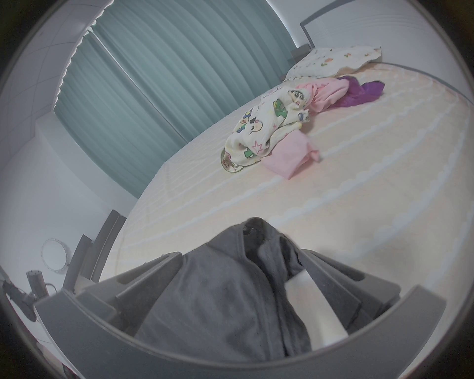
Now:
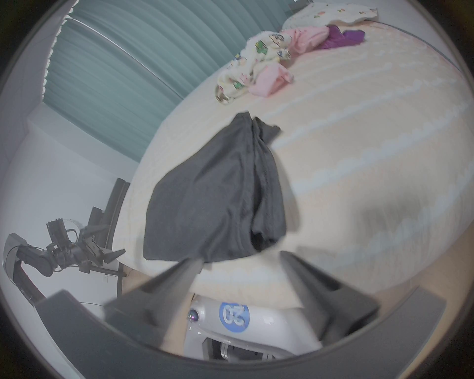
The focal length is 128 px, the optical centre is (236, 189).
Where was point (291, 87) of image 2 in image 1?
[319, 169]
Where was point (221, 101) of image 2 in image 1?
[226, 167]
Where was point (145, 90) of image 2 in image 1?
[151, 128]
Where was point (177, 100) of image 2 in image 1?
[181, 143]
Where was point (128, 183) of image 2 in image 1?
[123, 218]
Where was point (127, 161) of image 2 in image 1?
[125, 195]
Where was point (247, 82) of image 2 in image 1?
[261, 153]
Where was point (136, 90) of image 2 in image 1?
[142, 127]
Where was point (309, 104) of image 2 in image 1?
[349, 207]
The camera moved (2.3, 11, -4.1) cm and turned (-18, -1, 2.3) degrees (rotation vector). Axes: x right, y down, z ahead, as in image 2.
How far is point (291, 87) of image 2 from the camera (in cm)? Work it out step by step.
Match in image 1: (319, 169)
Lens distortion: too large to triangulate
Depth ≈ 19.9 cm
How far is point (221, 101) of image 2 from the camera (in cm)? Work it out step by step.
Match in image 1: (226, 167)
Lens distortion: too large to triangulate
Depth ≈ 32.5 cm
